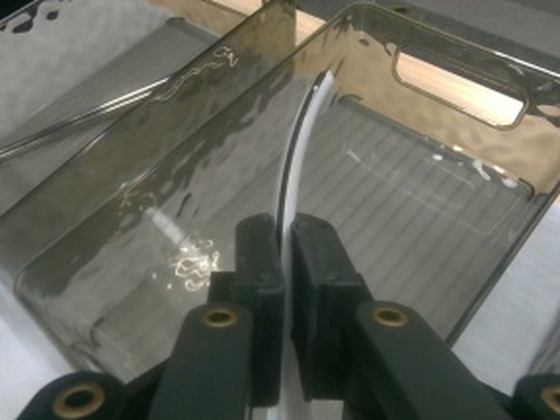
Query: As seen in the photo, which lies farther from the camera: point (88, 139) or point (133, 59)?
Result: Point (133, 59)
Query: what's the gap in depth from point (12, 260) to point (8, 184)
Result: 89 millimetres
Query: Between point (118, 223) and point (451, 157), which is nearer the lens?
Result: Point (118, 223)
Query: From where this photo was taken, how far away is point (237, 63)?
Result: 277 millimetres
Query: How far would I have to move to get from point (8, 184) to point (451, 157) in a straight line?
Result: 319 millimetres
